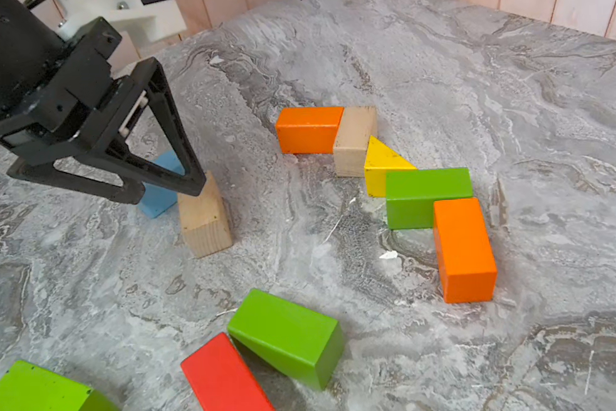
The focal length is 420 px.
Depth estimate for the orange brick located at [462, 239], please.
26.4 cm.
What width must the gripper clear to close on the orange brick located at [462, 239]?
3.4 cm.
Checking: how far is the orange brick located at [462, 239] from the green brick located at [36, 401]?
25.4 cm.
